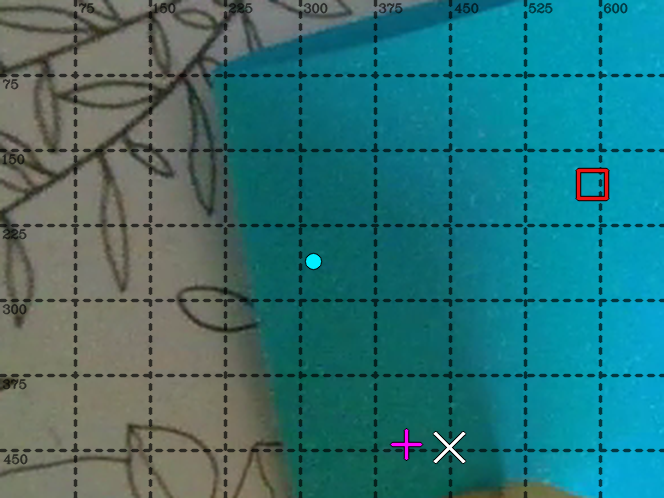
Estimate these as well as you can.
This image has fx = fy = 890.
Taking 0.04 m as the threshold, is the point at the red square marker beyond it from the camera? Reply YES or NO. YES
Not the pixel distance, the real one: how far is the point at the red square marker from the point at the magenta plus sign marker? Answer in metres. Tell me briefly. About 0.030 m.
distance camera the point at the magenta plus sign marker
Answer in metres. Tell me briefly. I'd estimate 0.081 m.
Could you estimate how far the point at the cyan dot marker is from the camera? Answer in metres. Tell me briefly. 0.071 m or so.
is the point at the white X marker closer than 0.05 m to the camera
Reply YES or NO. NO
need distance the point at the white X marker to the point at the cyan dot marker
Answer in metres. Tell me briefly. Just about 0.024 m.
